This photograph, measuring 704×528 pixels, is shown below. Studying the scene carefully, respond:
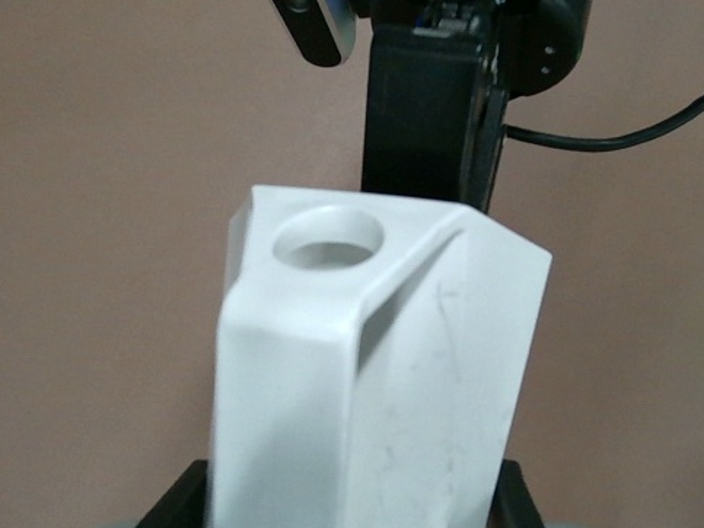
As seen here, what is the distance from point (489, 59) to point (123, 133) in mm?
484

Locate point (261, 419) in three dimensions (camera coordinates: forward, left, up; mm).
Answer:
(93, 15, -25)

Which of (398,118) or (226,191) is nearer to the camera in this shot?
(398,118)

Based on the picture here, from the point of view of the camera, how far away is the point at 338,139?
1.993ft

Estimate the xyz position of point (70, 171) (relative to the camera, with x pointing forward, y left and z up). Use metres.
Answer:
(0.560, 0.268, 0.088)

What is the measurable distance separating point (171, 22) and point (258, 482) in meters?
0.613

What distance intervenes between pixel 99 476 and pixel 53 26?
1.438 ft

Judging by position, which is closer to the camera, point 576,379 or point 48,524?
point 48,524

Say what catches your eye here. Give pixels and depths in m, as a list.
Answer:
- cup (369, 416): 0.114 m

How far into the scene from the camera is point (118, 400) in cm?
52.0

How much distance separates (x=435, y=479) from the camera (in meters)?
0.121

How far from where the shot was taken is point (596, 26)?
2.270ft

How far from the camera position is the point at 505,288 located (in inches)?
4.89

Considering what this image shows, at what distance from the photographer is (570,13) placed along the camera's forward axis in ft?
0.581

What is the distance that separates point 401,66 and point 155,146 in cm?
45.6

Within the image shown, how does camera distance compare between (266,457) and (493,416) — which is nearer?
(266,457)

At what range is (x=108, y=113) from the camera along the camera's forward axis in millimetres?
577

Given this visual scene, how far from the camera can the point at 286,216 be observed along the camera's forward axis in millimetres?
114
